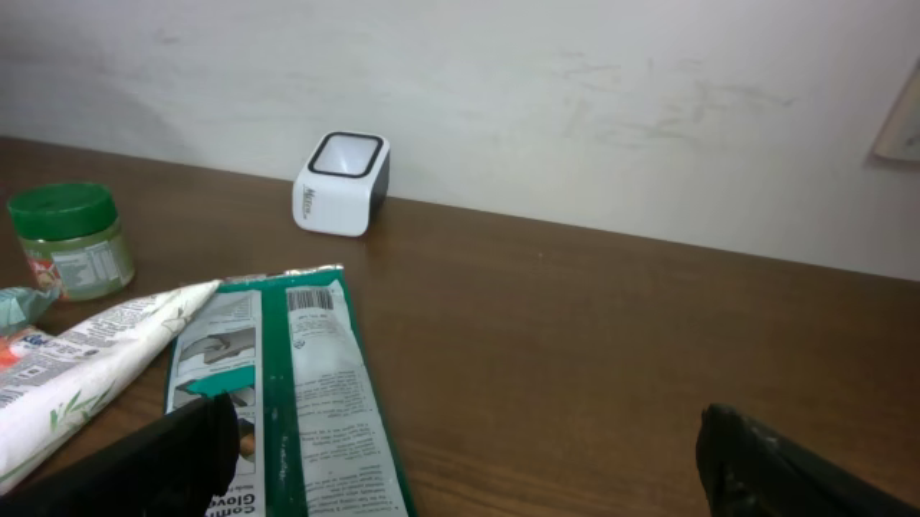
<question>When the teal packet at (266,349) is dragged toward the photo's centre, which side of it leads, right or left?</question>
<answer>Right.</answer>
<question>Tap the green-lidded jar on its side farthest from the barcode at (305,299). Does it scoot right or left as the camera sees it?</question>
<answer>Right.</answer>
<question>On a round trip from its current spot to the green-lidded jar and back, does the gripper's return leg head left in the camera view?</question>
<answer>No.</answer>
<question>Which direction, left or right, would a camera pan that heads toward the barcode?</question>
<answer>Left.</answer>
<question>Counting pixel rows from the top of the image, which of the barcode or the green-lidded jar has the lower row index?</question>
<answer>The green-lidded jar.</answer>
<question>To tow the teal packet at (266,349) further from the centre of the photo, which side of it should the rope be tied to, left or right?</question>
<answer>Left.</answer>
